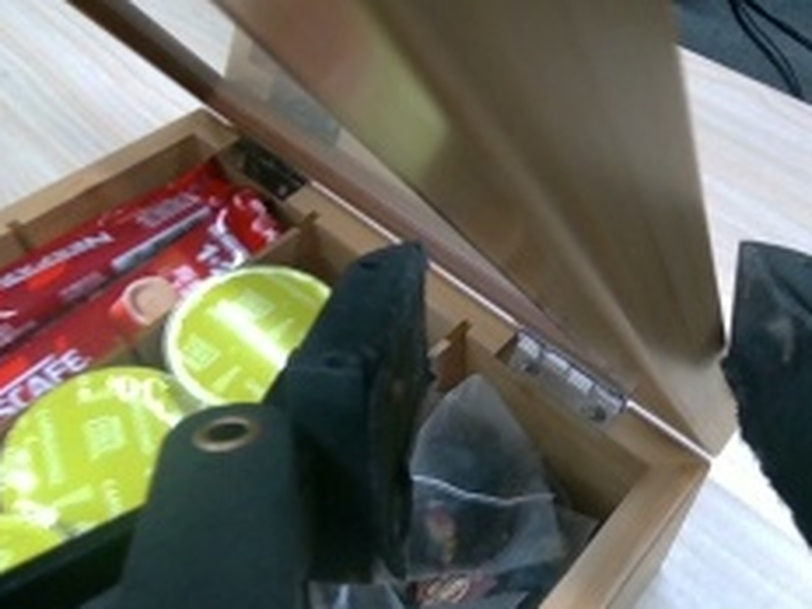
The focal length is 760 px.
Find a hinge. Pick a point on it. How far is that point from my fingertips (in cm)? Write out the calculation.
Where the fingertips would meet: pixel (573, 292), depth ≈ 11.2 cm
Hinge: pixel (537, 362), depth ≈ 22.3 cm
Forward = object depth − fingertip depth = 22.3 − 11.2 = 11.1 cm
Right of the fingertips ≈ -0.2 cm
Down from the fingertips ≈ 2.7 cm
Straight-line distance = √(forward² + right² + down²) = √(11.1² + (-0.2)² + 2.7²) = 11.4 cm
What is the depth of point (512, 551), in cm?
20.2
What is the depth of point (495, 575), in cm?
20.1
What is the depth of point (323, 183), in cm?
26.2
